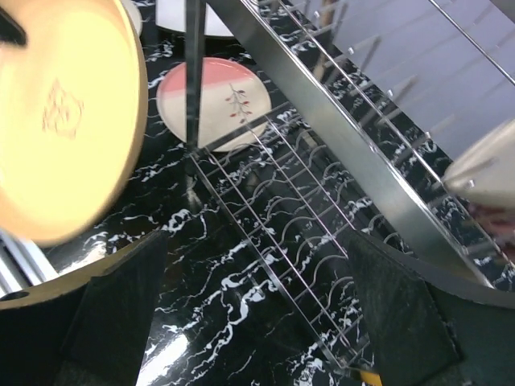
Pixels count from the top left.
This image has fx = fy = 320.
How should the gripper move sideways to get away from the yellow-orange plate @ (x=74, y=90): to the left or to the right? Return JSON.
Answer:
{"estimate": "right"}
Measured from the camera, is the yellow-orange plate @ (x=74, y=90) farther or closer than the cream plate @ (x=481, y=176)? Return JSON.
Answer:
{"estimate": "farther"}
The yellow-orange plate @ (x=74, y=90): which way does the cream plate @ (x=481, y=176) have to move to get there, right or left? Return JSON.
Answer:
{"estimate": "left"}
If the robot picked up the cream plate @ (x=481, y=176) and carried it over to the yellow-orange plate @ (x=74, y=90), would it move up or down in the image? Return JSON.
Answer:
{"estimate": "up"}
